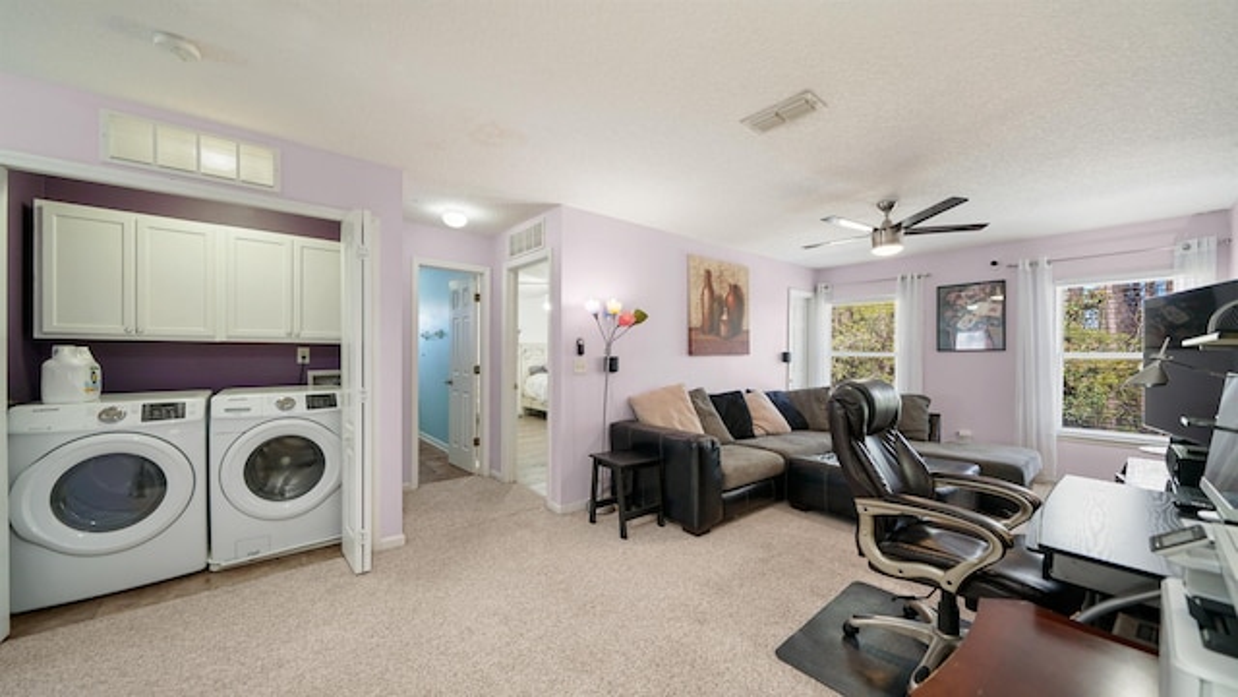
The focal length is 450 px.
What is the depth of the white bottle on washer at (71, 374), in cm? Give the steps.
Endpoints: (40, 374), (102, 374)
True size ≈ 30.7 cm
Size in the image = 102 − 40 = 62 px
Distance = focal length × true size / size in the image = 450 × 30.7 / 62 = 222.8 cm
